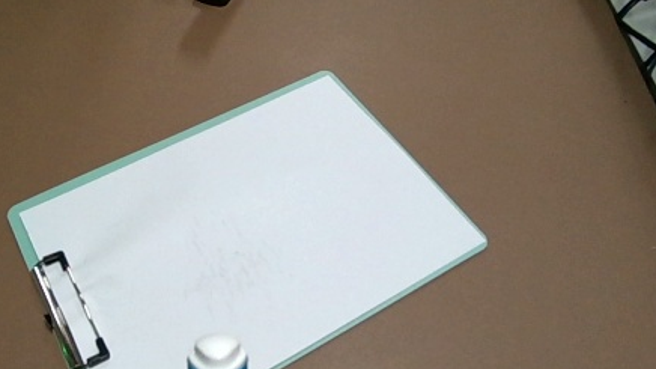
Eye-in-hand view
1. How long is the clipboard seen at <271, 226> in reality?
309 millimeters.
2. For the clipboard seen at <271, 226> and the blue marker seen at <217, 359>, whose distance to the camera is larger?
The clipboard.
